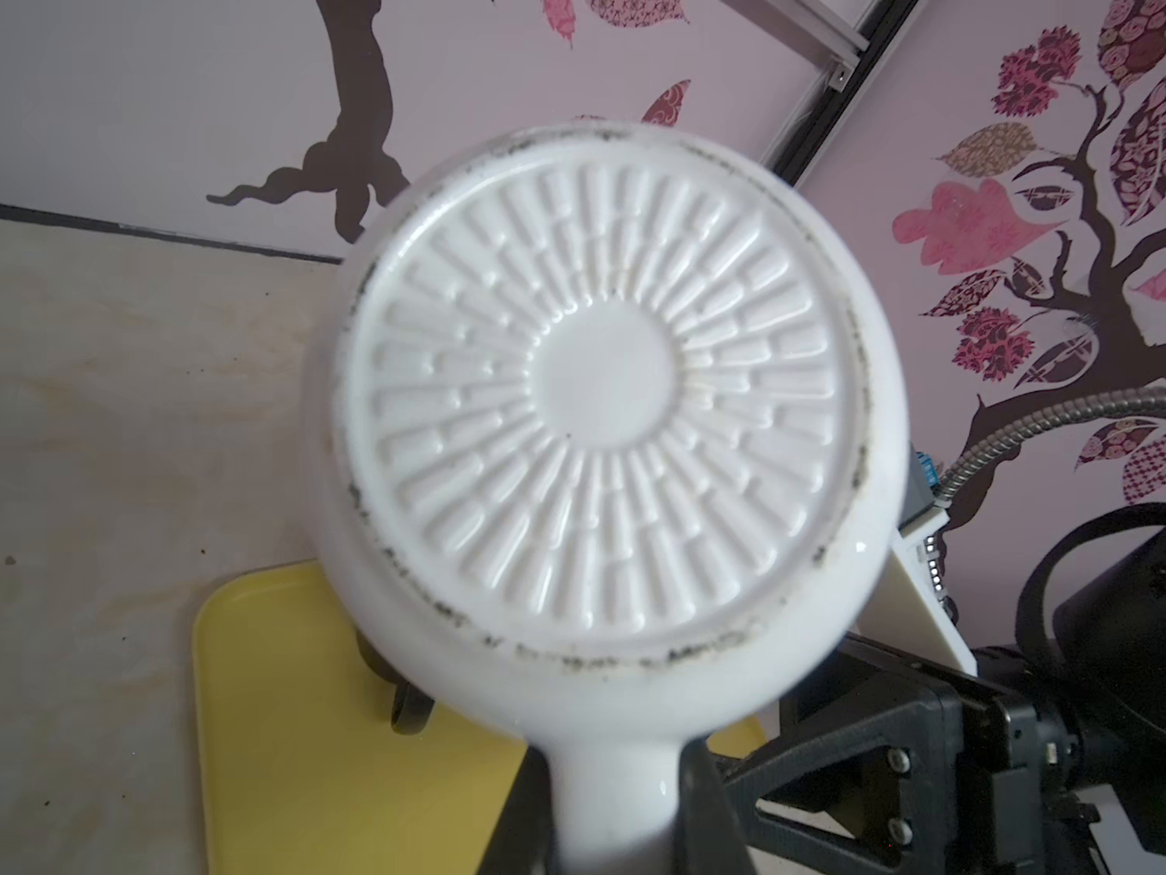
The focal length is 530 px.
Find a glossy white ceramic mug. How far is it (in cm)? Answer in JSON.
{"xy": [606, 403], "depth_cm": 8.2}
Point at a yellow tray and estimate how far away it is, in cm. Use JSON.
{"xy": [350, 815], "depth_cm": 30.5}
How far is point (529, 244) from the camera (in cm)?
8.5
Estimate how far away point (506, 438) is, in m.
0.078
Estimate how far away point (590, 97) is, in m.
0.654
